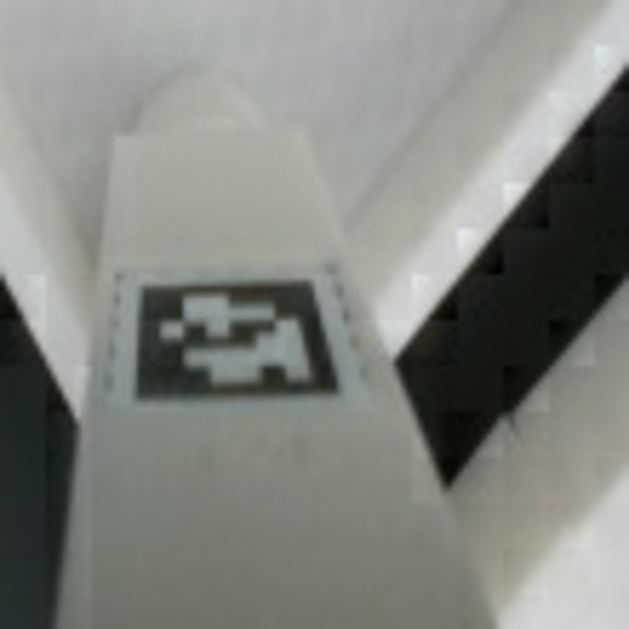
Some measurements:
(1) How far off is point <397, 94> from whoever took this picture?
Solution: 7.0 inches
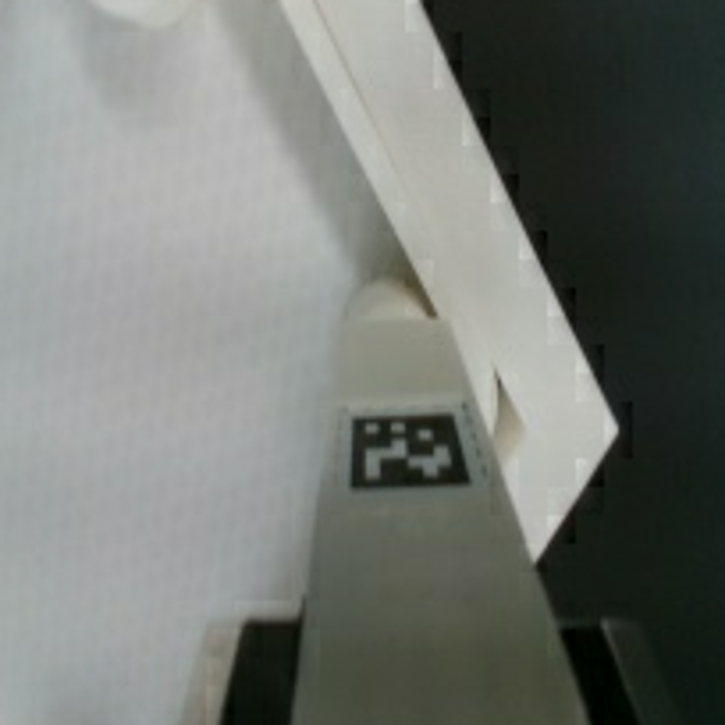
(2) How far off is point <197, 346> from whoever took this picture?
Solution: 7.3 inches
